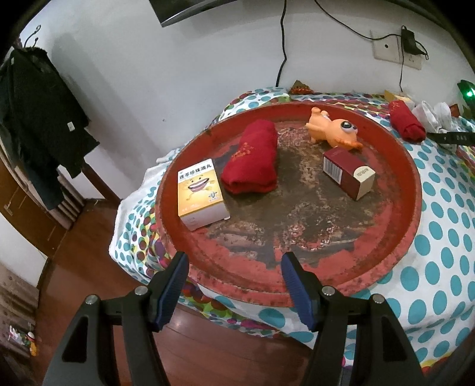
Question: Would the yellow box at pixel column 201, row 195 go between two walls 2 centimeters apart?
Answer: no

Question: Let me know the depth of the yellow box at pixel column 201, row 195. Answer in a sentence.
Answer: It's roughly 19 centimeters from the lens.

Question: Based on this photo, what's the distance between the yellow box at pixel column 201, row 195 and the dark red carton at pixel column 347, row 173? Tell me briefly.
Answer: Estimated: 16 centimeters.

